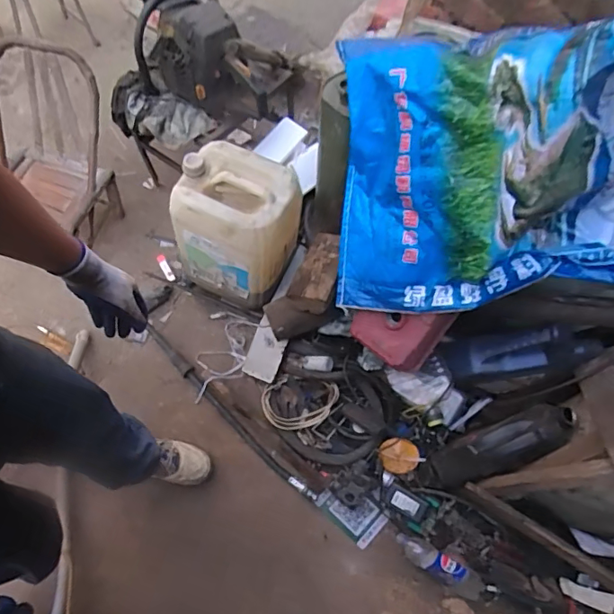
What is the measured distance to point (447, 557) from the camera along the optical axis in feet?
3.850

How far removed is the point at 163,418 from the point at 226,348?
0.846ft

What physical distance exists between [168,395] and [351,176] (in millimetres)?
714

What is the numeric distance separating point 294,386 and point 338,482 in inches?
10.71

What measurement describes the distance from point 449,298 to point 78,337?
1.078 m

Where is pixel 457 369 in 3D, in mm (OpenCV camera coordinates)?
(359, 158, 1273)

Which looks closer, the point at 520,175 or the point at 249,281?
the point at 520,175

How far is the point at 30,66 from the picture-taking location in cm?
151.6

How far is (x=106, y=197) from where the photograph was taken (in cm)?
168.0

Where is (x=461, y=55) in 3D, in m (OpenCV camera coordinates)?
(0.244, -0.403, 0.919)

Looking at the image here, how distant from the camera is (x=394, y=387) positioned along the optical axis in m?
1.305

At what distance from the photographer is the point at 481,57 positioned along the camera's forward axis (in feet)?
2.991

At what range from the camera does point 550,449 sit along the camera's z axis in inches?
41.08

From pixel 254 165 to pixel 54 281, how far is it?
79.4 cm

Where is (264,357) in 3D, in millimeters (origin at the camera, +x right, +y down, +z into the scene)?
(-116, 137, 1322)

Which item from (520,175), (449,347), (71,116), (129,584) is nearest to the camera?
(520,175)

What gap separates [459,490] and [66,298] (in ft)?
4.102

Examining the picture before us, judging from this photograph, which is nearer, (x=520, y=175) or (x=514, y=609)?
(x=520, y=175)

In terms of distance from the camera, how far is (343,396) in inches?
51.66

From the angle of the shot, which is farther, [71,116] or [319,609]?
[71,116]

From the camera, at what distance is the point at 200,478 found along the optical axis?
1222 millimetres

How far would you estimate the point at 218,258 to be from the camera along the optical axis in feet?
4.114

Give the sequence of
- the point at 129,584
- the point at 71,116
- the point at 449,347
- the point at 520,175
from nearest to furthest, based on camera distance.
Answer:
the point at 520,175 < the point at 129,584 < the point at 449,347 < the point at 71,116
